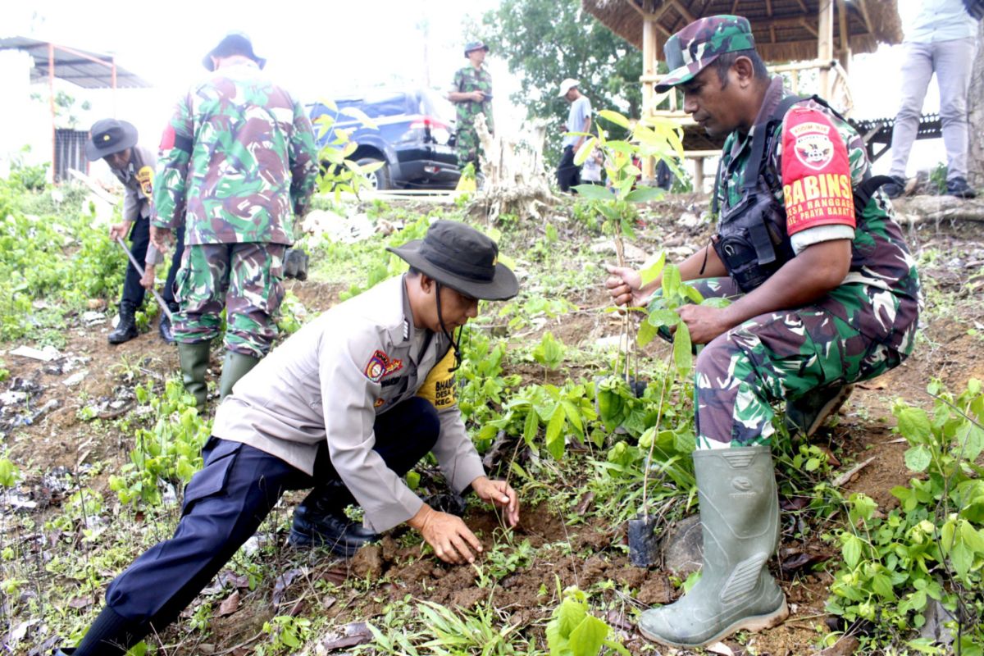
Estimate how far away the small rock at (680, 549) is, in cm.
235.0
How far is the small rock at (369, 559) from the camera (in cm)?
254.1
